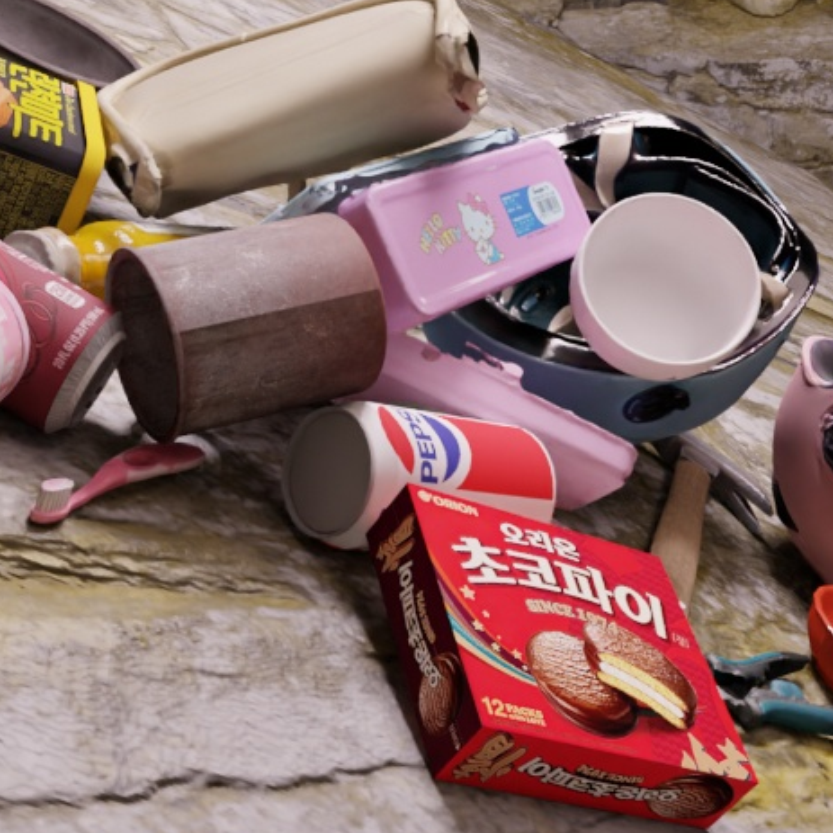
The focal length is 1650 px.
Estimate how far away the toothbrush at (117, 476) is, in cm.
72.2
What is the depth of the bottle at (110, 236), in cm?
88.0
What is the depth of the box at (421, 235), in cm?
90.2
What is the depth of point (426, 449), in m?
0.774
